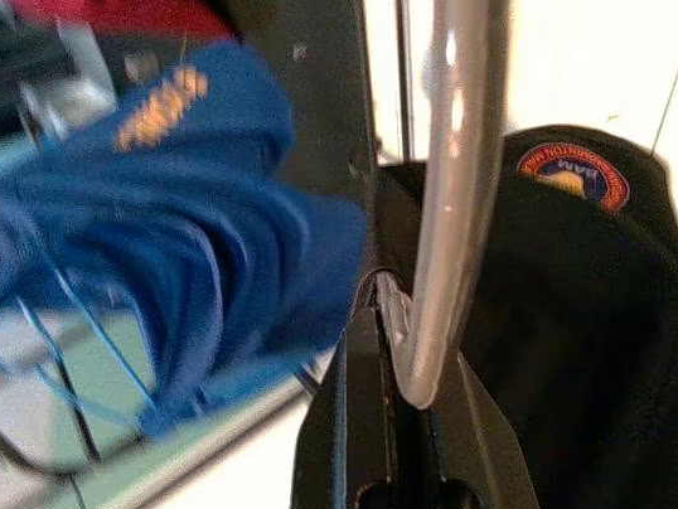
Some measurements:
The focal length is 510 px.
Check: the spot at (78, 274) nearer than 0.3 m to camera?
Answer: No
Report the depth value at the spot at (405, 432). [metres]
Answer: About 0.071 m
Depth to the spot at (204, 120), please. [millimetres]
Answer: About 720 mm
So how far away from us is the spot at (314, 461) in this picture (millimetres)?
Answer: About 67 mm
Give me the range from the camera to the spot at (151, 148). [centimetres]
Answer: About 68.6 cm
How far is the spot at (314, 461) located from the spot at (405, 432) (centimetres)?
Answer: About 1.3 cm
